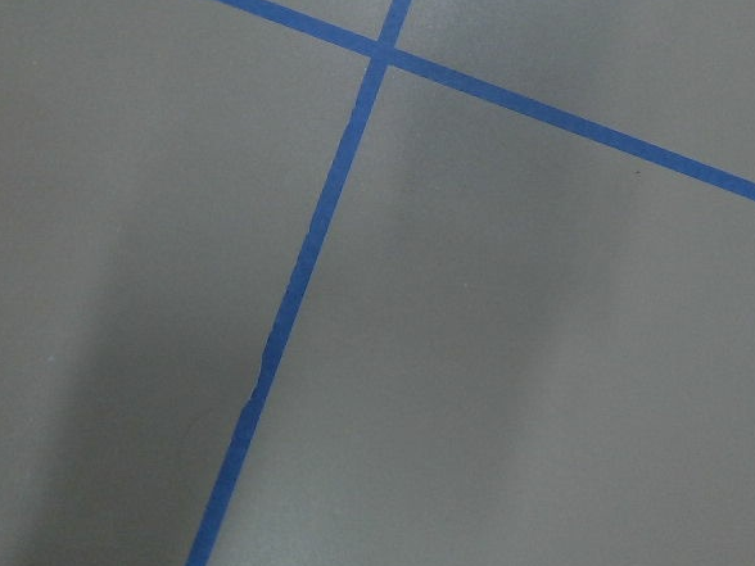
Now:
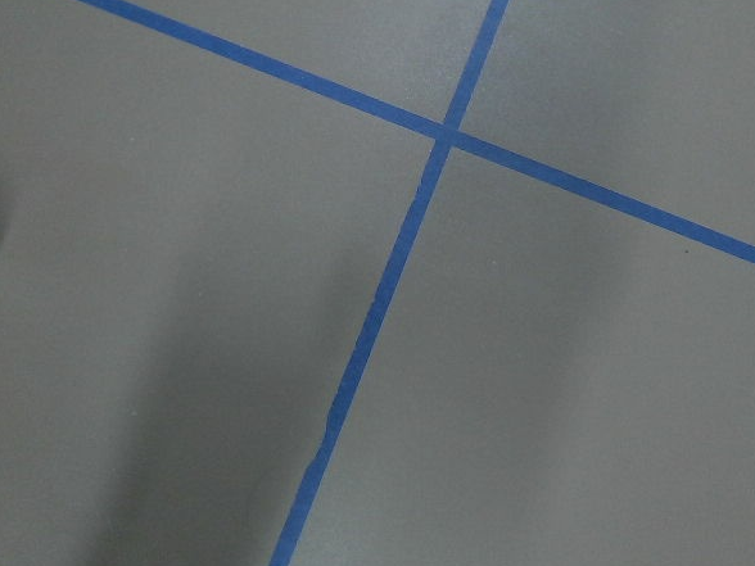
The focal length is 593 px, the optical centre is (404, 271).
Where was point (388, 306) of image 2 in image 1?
[324, 237]
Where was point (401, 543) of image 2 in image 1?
[344, 487]
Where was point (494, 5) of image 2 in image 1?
out of view
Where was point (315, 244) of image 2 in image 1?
[242, 173]
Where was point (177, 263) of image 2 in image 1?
[90, 197]
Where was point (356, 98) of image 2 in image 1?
[282, 13]
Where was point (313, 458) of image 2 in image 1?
[248, 402]
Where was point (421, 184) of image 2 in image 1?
[356, 106]
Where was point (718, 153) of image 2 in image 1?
[672, 68]
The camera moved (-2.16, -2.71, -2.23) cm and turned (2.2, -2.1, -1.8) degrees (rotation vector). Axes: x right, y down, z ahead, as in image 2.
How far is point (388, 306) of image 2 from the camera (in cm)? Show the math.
In image 1: (324, 237)
Lens distortion: small
With the camera's turn undone = (324, 237) rotated by (-2.2, 2.1, 1.8) degrees = (347, 258)
Shift in y = 258 - 306 = -48 px
Pixels from centre = 258 - 271 = -13 px
Depth = (focal length * move down - pixels from centre * move ahead) / shift = (593 * (-2.71) - (-13) * (-2.23)) / (-48) = (-1607.03 - 28.99) / (-48) = -1636.02 / (-48) = 34.1 cm
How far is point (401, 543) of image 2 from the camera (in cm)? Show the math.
In image 1: (344, 487)
Lens distortion: small
With the camera's turn undone = (344, 487) rotated by (-2.2, 2.1, 1.8) degrees = (358, 511)
Shift in x = 358 - 401 = -43 px
Pixels from centre = 358 - 404 = -46 px
Depth = (focal length * move right - pixels from centre * move ahead) / shift = (593 * (-2.16) - (-46) * (-2.23)) / (-43) = (-1280.88 - 102.58) / (-43) = -1383.46 / (-43) = 32.2 cm
